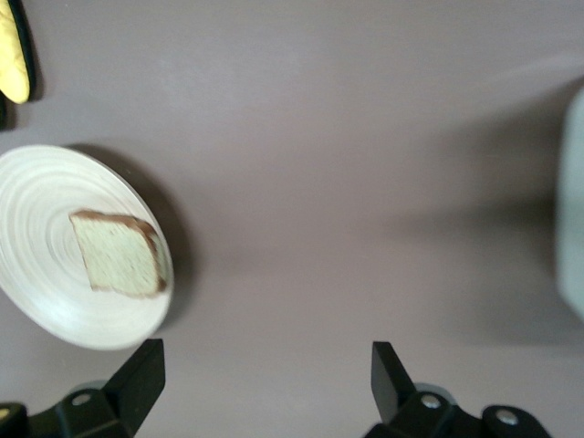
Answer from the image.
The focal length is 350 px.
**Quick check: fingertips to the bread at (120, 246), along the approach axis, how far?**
27.7 centimetres.

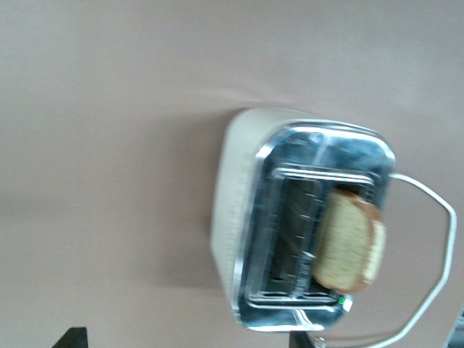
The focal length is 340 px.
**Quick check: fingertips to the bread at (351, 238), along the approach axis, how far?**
17.9 centimetres.

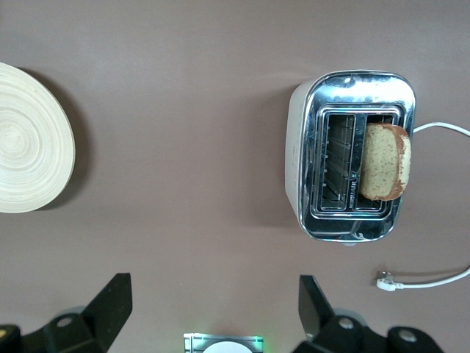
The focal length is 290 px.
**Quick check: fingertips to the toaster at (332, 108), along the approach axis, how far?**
23.0 centimetres.

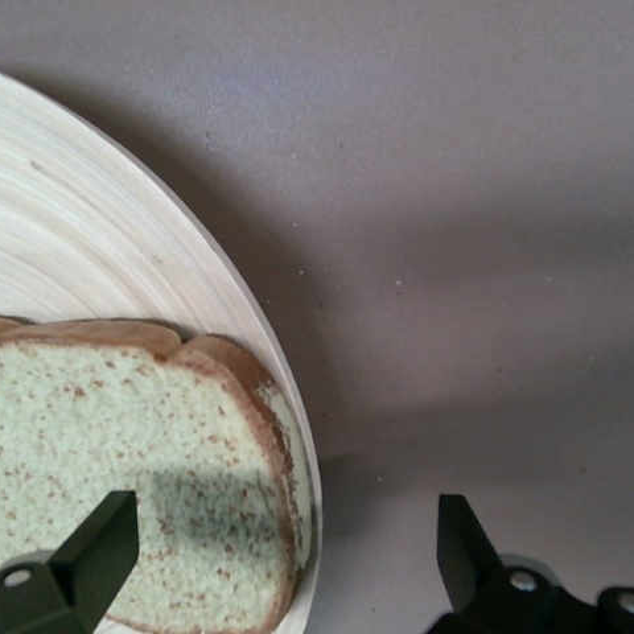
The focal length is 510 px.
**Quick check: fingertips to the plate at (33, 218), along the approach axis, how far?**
1.1 centimetres.

